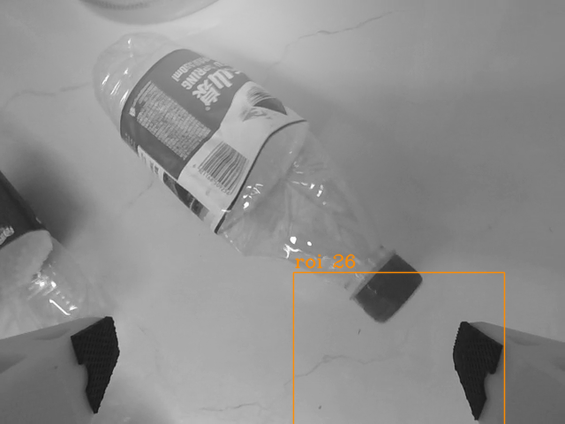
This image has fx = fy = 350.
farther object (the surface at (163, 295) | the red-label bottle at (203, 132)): The surface at (163, 295).
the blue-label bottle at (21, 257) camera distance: 21 centimeters.
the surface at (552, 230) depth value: 18 centimeters.
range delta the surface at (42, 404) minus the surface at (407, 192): -14 centimeters.
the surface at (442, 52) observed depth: 21 centimeters.
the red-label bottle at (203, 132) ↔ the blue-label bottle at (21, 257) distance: 14 centimeters.
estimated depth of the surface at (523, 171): 19 centimeters.
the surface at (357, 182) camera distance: 21 centimeters.
